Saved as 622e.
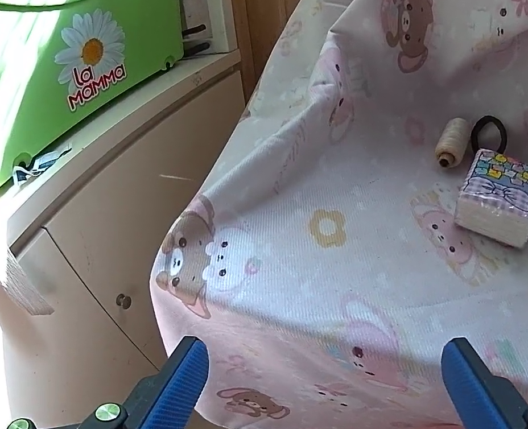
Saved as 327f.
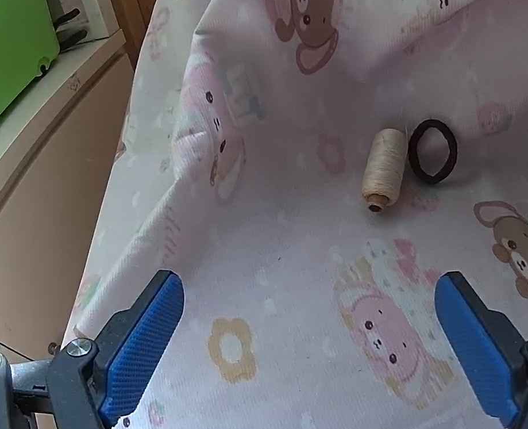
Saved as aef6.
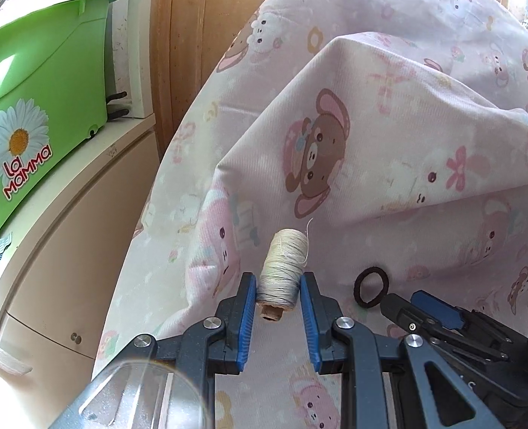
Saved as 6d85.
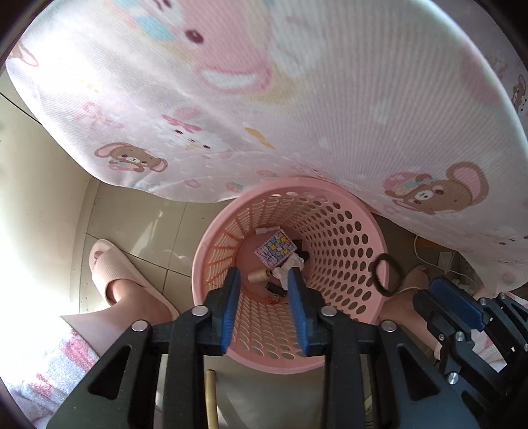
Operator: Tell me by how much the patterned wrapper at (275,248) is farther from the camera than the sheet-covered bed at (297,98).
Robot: Roughly 34.7 centimeters
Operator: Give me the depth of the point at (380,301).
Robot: Roughly 22.5 centimeters
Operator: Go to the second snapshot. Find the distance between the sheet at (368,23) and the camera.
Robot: Roughly 18.6 centimeters
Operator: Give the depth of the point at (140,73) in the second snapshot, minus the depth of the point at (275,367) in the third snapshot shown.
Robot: 11.3 centimeters
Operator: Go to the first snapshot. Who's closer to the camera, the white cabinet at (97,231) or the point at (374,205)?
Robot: The point at (374,205)
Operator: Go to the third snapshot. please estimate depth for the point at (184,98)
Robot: Roughly 52.4 centimeters
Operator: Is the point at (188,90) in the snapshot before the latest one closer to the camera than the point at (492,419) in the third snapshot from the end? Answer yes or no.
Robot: No
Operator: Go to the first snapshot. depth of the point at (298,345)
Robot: Roughly 17.7 centimeters
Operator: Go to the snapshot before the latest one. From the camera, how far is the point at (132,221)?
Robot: Roughly 42.4 centimeters
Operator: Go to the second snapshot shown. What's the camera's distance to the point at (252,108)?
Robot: Roughly 21.7 centimeters
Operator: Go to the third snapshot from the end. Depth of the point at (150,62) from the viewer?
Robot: Roughly 26.3 centimeters
